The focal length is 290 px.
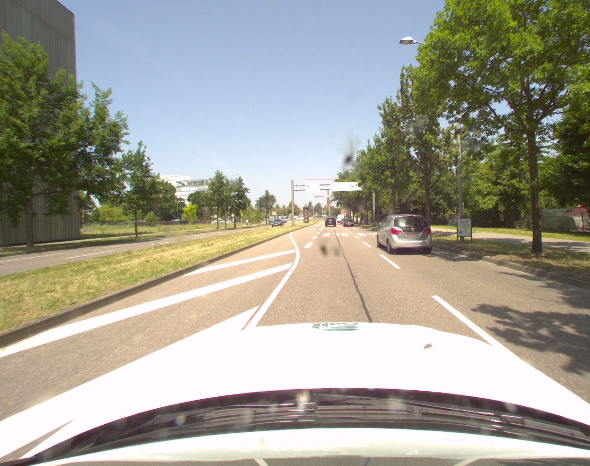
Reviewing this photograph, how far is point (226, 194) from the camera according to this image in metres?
57.4

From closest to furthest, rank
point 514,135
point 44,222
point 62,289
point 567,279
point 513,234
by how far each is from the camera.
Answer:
point 567,279 → point 62,289 → point 514,135 → point 513,234 → point 44,222

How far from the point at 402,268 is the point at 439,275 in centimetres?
134

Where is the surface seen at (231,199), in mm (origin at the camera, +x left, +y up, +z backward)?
(10682, 5796, -51479)

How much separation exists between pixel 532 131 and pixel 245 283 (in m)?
9.60

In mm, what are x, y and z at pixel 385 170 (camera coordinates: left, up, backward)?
(-9541, 6360, -28258)

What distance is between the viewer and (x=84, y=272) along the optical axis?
854 cm

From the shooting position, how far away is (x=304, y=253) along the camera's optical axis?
40.2 ft

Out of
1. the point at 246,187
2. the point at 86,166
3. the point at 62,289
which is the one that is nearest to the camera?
the point at 62,289

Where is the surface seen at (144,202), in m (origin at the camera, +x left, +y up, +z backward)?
(15.61, 3.30, -32.37)

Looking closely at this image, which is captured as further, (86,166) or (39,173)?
(39,173)

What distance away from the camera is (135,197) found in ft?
98.4

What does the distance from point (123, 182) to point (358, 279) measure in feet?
92.6

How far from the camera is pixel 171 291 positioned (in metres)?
6.53

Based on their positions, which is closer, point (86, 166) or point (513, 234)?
point (513, 234)

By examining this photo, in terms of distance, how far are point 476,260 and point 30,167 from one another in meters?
28.5

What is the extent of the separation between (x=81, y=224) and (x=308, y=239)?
32.6m

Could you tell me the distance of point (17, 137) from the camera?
19103 mm

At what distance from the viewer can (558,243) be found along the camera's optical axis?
416 inches

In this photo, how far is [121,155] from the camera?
3040cm

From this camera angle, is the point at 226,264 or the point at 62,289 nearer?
the point at 62,289

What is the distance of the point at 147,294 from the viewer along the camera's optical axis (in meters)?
6.29

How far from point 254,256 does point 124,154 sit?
999 inches
